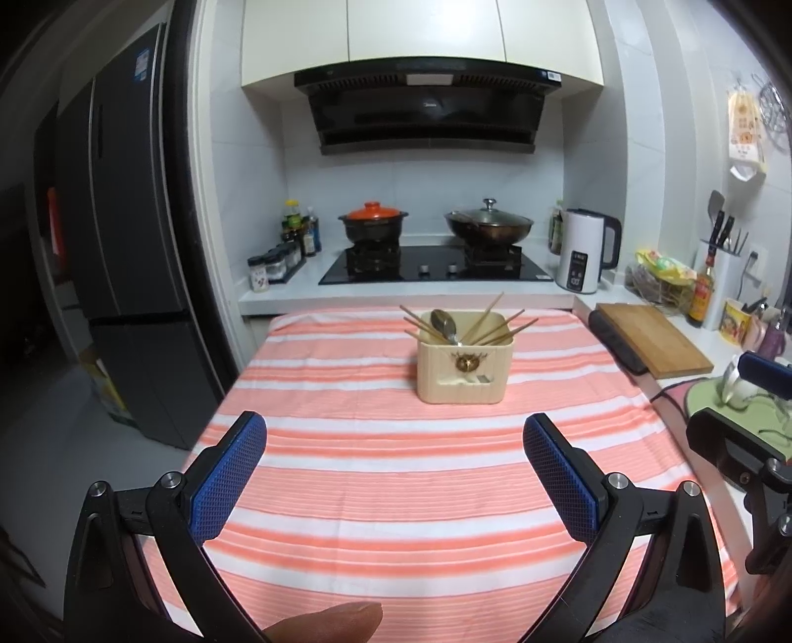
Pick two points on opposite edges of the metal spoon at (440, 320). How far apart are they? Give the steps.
Real size ≈ 6.7 cm
Endpoints: (431, 311), (456, 336)
Size in the image = sqrt((456 - 431)^2 + (336 - 311)^2) = 35 px
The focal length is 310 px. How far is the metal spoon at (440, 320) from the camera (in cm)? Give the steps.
Distance from the camera = focal length * real size / size in the image = 310 * 6.7 / 35 = 59.3 cm
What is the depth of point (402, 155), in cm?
116.0
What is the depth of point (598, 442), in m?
0.402
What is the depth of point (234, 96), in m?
0.690
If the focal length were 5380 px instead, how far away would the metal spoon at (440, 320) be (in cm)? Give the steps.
Distance from the camera = focal length * real size / size in the image = 5380 * 6.7 / 35 = 1029.9 cm
